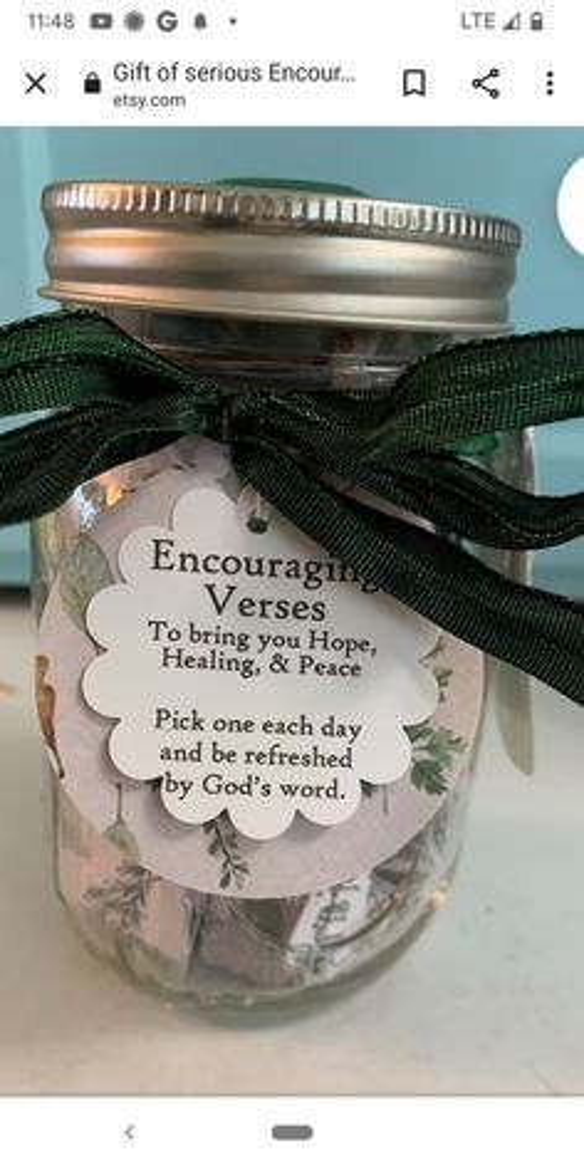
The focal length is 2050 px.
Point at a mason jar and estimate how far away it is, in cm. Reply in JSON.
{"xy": [196, 716], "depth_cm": 32.2}
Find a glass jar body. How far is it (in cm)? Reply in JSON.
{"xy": [231, 919], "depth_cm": 33.4}
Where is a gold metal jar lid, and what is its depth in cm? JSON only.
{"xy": [280, 256], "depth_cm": 29.8}
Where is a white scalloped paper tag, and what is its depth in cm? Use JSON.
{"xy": [253, 671], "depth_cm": 32.0}
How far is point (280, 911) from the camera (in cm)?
33.3
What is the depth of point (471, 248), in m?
0.31
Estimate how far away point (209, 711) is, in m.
0.32
